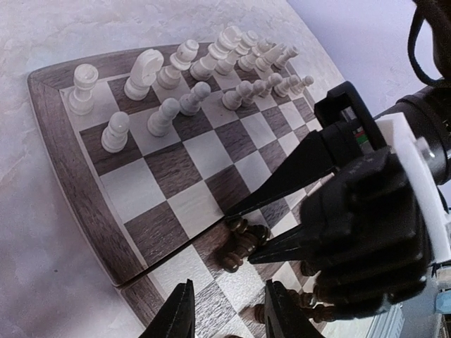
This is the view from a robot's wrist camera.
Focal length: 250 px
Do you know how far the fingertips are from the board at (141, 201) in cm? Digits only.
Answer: 7.3
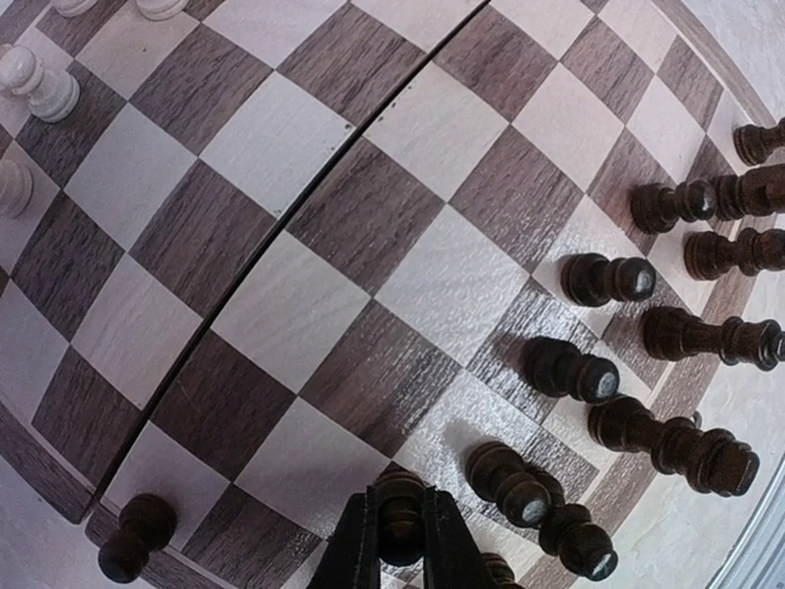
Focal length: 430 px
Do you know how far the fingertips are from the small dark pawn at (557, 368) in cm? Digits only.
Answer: 5.2
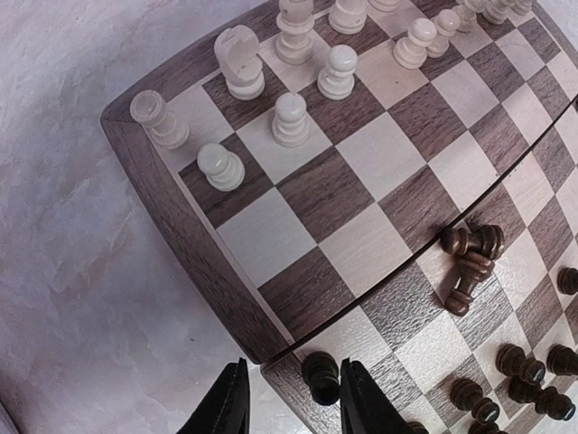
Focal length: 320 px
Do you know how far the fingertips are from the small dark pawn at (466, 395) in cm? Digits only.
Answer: 8.9
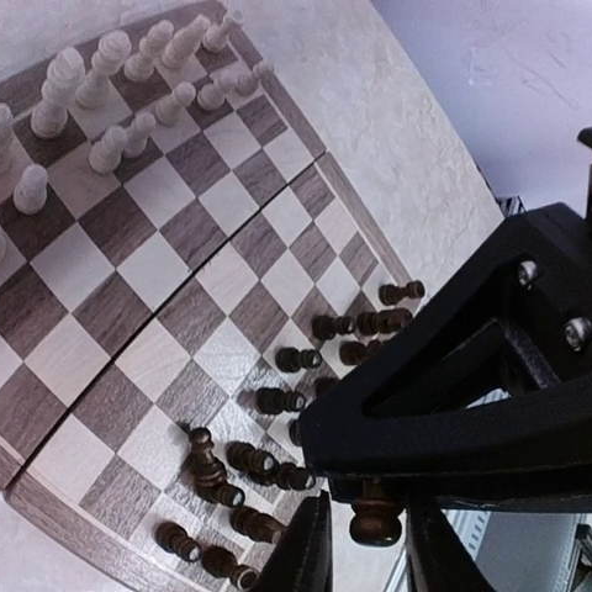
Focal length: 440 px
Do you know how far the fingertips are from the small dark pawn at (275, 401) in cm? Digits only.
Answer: 14.0
